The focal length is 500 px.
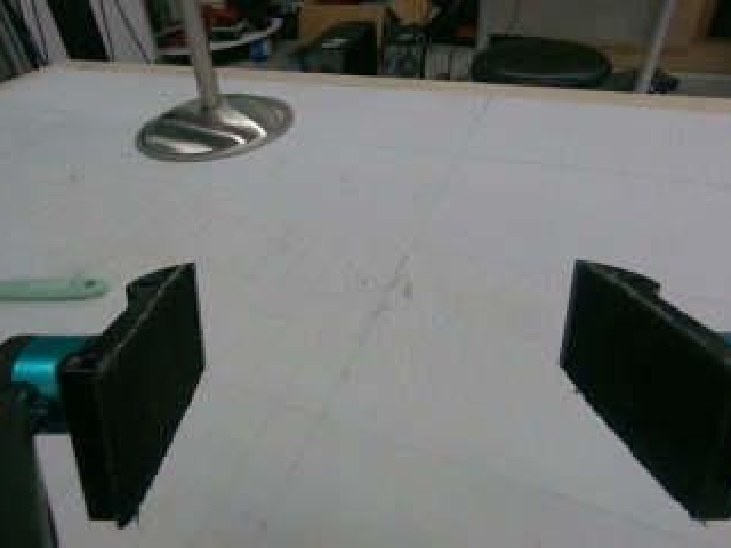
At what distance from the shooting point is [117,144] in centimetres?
44.2

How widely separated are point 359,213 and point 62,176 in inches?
10.24

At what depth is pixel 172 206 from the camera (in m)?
0.349

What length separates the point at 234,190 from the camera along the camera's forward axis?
0.362m

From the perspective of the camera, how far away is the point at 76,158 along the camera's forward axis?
423 mm

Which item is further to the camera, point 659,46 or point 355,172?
point 659,46

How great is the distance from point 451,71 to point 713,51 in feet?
3.492

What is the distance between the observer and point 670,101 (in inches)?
17.52

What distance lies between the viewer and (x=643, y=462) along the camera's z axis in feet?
0.273

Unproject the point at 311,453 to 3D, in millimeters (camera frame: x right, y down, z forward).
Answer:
(-22, 71, 196)

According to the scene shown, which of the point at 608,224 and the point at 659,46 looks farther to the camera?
the point at 659,46

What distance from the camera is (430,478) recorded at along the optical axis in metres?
0.187

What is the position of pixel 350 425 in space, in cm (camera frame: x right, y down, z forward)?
(-0.7, 6.3, 20.5)

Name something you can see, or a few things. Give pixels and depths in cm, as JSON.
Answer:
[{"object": "brush handle", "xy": [7, 288], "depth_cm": 27.6}]

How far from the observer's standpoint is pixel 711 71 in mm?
2154

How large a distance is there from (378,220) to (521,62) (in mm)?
1024

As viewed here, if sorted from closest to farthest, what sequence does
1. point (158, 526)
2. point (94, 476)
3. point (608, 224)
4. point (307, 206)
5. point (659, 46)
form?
point (94, 476) → point (158, 526) → point (608, 224) → point (307, 206) → point (659, 46)

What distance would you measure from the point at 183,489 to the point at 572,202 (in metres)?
0.280
